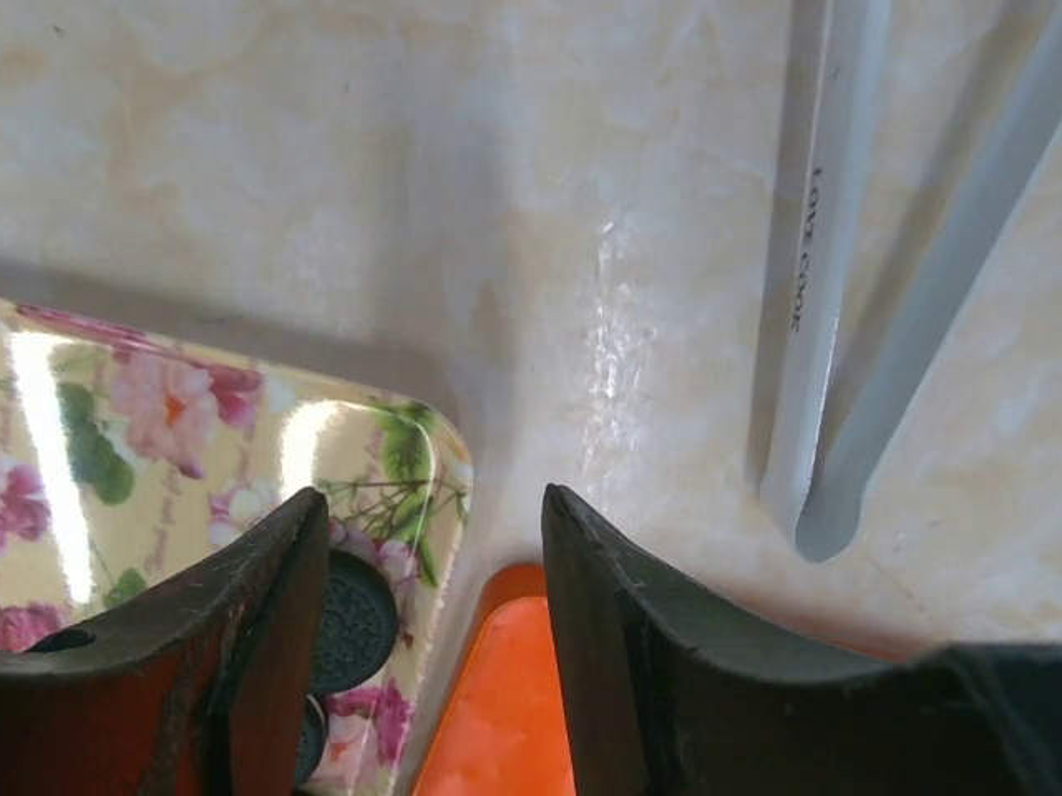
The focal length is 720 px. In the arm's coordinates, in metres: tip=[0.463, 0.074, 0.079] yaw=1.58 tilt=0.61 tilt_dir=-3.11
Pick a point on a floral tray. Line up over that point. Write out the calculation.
Floral tray: at (17, 456)
Going straight down, the gripper lands at: (441, 437)
Offset right in the image ≈ -0.122 m
Offset up in the image ≈ -0.011 m
Image right, in the arm's axes = (cos(yaw), sin(yaw)) = (cos(1.58), sin(1.58)) = (-0.009, 1.000)
Image up, in the arm's axes = (-sin(yaw), cos(yaw)) = (-1.000, -0.009)
Move = offset right × image right + offset up × image up = -0.122 × (-0.009, 1.000) + (-0.011) × (-1.000, -0.009) = (0.012, -0.122) m
Target = tip + move = (0.463, 0.074) + (0.012, -0.122) = (0.475, -0.048) m
Length of the move = √(0.012² + (-0.122)²) = 0.123 m
Lined up to begin with (within 0.02 m)? 0.123 ≥ 0.02, so no
